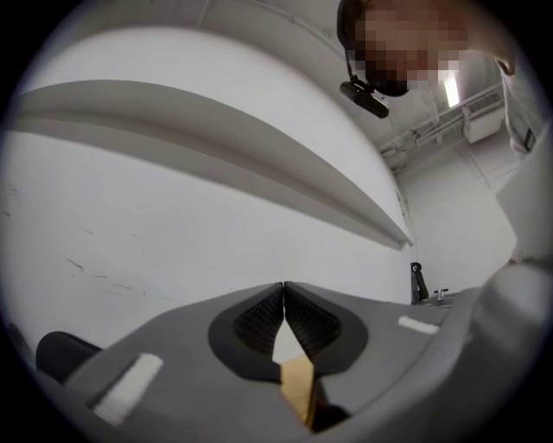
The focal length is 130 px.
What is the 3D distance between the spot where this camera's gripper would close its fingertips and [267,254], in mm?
308

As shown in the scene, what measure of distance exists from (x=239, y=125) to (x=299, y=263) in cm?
51.2

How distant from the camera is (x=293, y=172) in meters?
0.538

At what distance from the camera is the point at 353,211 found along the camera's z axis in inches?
32.55

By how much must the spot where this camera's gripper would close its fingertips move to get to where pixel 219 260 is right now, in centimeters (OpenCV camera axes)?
(-16.8, 5.5, 21.8)

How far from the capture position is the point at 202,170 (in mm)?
366

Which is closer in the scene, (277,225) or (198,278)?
(198,278)

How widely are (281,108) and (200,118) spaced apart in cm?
29.9

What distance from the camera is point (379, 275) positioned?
0.860m

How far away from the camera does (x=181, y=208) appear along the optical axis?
306 millimetres

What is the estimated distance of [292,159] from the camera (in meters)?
0.467

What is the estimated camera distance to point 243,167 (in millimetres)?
453

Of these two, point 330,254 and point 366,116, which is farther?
point 366,116

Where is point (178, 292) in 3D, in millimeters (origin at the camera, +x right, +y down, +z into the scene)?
(-244, 177, 245)

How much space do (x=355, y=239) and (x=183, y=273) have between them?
0.877 m

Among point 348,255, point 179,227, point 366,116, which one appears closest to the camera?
point 179,227

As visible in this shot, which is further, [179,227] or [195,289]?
[179,227]

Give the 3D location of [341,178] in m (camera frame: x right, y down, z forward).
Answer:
(0.280, -0.185, 0.532)

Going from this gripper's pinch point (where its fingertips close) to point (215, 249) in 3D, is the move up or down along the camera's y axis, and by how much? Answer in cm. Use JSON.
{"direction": "down", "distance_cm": 2.7}

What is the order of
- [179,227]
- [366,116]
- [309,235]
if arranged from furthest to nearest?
1. [366,116]
2. [309,235]
3. [179,227]

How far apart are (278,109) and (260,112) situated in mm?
122

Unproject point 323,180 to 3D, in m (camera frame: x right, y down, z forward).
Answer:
(0.204, -0.182, 0.563)

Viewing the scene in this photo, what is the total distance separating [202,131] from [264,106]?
22.7cm

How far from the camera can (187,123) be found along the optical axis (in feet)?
1.042

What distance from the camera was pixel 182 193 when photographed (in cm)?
31.8

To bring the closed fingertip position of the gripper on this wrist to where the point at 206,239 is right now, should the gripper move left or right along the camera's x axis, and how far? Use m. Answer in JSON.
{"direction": "left", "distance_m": 0.203}

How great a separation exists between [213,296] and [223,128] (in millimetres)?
497
